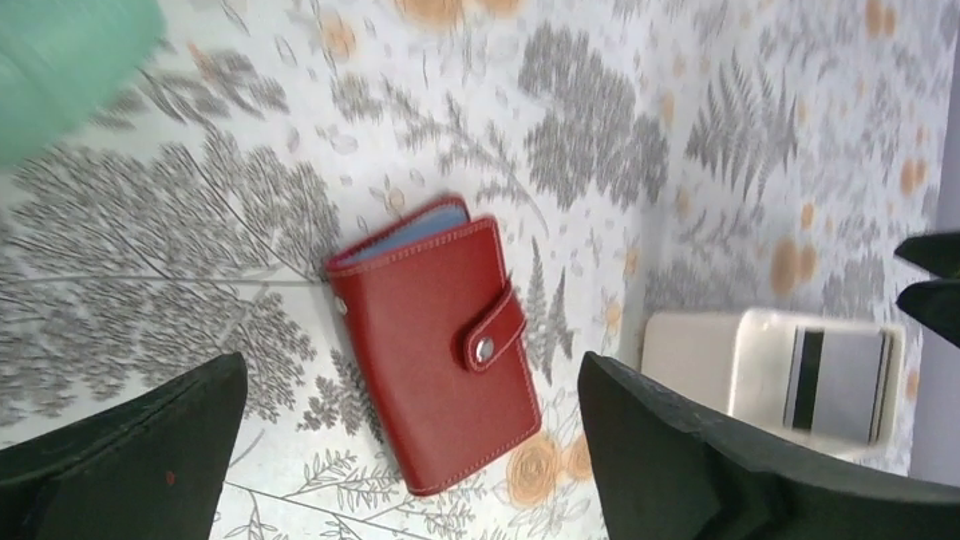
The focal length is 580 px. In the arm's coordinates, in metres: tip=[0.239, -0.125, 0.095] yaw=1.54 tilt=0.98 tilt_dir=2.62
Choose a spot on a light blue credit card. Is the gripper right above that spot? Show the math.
Light blue credit card: pixel (409, 231)
Spot straight below the gripper: (290, 336)
Offset right in the image ≈ 0.048 m
Offset up in the image ≈ 0.041 m
Image right, in the arm's axes = (cos(yaw), sin(yaw)) = (cos(1.54), sin(1.54)) = (0.031, 1.000)
Image up, in the arm's axes = (-sin(yaw), cos(yaw)) = (-1.000, 0.031)
Move = offset right × image right + offset up × image up = 0.048 × (0.031, 1.000) + 0.041 × (-1.000, 0.031) = (-0.040, 0.049) m
Target = tip + move = (0.239, -0.125) + (-0.040, 0.049) = (0.199, -0.076) m
Distance to move = √((-0.040)² + 0.049²) = 0.063 m
Lined up (within 0.02 m)? 0.063 ≥ 0.02, so no
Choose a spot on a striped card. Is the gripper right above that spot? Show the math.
Striped card: pixel (837, 383)
Spot straight below the gripper: (290, 336)
Offset right in the image ≈ 0.440 m
Offset up in the image ≈ -0.062 m
Image right, in the arm's axes = (cos(yaw), sin(yaw)) = (cos(1.54), sin(1.54)) = (0.031, 1.000)
Image up, in the arm's axes = (-sin(yaw), cos(yaw)) = (-1.000, 0.031)
Move = offset right × image right + offset up × image up = 0.440 × (0.031, 1.000) + (-0.062) × (-1.000, 0.031) = (0.076, 0.438) m
Target = tip + move = (0.239, -0.125) + (0.076, 0.438) = (0.315, 0.313) m
Distance to move = √(0.076² + 0.438²) = 0.445 m
Lined up (within 0.02 m)? 0.445 ≥ 0.02, so no
